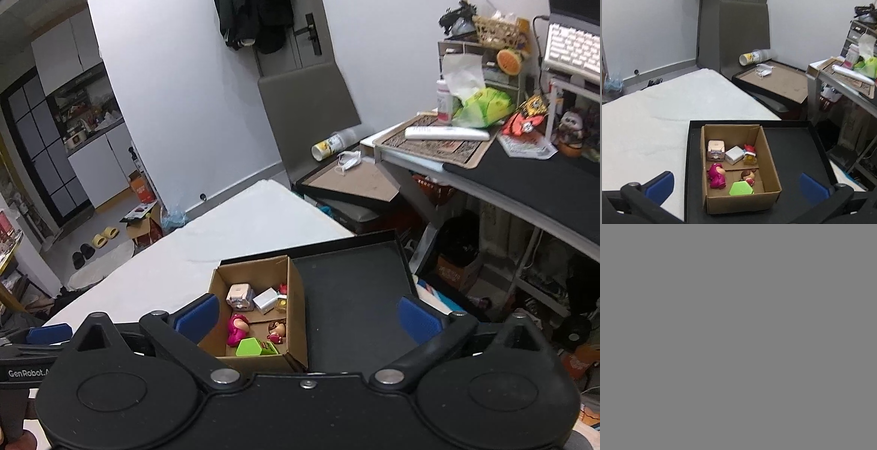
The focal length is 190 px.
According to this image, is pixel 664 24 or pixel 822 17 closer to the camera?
pixel 822 17

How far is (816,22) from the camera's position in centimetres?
91.8

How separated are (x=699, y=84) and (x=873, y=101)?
66.5cm

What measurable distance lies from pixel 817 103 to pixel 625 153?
729 mm

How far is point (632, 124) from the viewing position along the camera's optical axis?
0.577 meters

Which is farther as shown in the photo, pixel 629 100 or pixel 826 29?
pixel 826 29

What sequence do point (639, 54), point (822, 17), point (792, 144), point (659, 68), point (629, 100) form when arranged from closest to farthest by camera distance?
1. point (792, 144)
2. point (629, 100)
3. point (822, 17)
4. point (639, 54)
5. point (659, 68)

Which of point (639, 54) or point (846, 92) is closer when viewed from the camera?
point (846, 92)

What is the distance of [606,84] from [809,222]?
5.374 feet

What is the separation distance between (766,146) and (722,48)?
679 millimetres

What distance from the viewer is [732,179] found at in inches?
18.34

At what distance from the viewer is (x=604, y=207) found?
0.192ft

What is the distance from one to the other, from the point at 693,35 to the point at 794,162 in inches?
64.09

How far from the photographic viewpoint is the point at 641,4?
1.224 meters

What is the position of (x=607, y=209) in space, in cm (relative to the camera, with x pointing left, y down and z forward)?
(5.4, 3.9, 5.8)

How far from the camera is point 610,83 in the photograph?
1282 mm

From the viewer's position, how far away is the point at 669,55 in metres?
1.694

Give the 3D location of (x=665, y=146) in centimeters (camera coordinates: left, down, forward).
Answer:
(21.8, 9.8, 52.7)

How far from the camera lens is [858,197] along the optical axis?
0.252ft

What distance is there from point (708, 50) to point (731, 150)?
1.432 meters

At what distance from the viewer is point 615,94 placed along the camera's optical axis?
1363 millimetres

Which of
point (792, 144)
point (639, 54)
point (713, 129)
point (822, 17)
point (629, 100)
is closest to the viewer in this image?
point (713, 129)

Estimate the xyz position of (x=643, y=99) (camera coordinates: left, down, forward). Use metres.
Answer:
(0.372, -0.055, 0.688)
